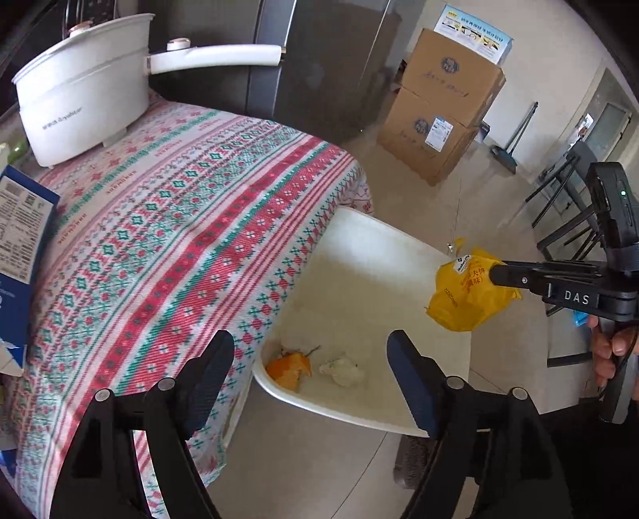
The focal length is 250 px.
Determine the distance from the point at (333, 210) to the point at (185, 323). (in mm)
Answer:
Roughly 159 mm.
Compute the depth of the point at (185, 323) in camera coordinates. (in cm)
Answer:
Roughly 13.2 cm.
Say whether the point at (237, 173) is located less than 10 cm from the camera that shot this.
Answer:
No.
